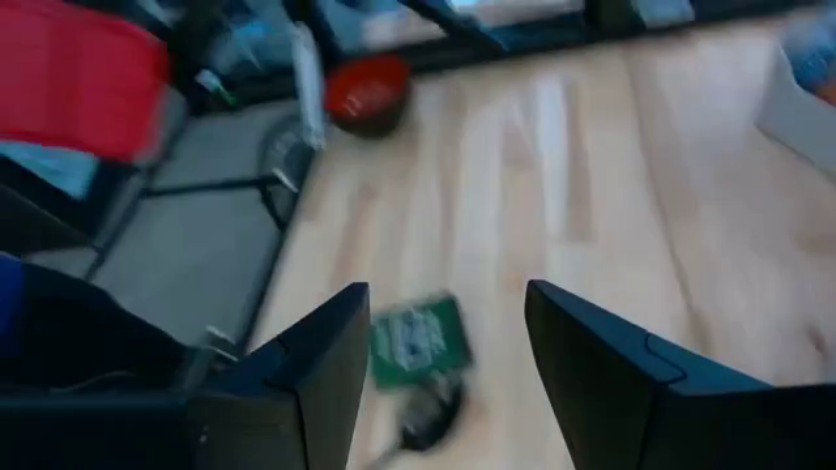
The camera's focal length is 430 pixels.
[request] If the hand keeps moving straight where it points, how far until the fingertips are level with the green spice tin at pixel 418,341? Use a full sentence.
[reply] The forward distance from the fingertips along the tool axis to the green spice tin at pixel 418,341 is 18.7 cm.
